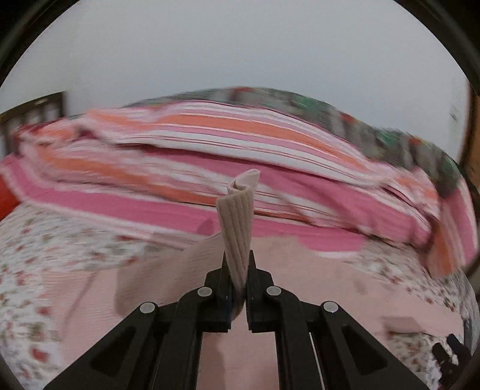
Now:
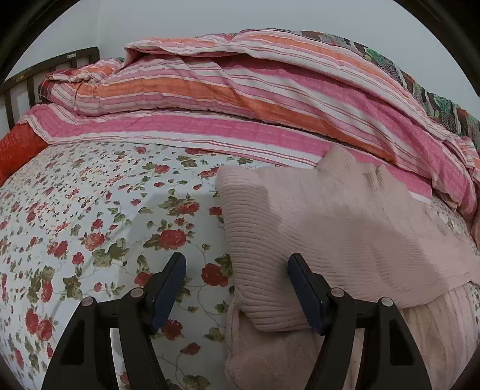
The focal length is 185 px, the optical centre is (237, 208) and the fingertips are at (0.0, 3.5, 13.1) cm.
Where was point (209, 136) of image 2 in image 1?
[133, 222]
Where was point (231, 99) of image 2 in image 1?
[148, 185]
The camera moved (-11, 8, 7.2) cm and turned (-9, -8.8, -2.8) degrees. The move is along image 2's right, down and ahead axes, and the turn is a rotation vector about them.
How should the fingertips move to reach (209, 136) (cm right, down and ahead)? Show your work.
Match in image 1: (133, 222)
Lens distortion: too large to triangulate
Depth ≈ 27.4 cm
Right of the camera ≈ -4.4 cm
Down from the camera ≈ -11.3 cm
Offset = (right, down, depth) - fingertips = (-4.4, -11.3, 27.4) - (0.0, 3.5, 13.1) = (-4.4, -14.8, 14.3) cm
Would closing now pinch that exact spot? no
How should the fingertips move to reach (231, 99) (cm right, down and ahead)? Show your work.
Match in image 1: (148, 185)
Lens distortion: too large to triangulate
Depth ≈ 28.0 cm
Right of the camera ≈ -1.0 cm
Down from the camera ≈ -18.9 cm
Offset = (right, down, depth) - fingertips = (-1.0, -18.9, 28.0) - (0.0, 3.5, 13.1) = (-1.0, -22.4, 14.9) cm
Would closing now pinch that exact spot? no
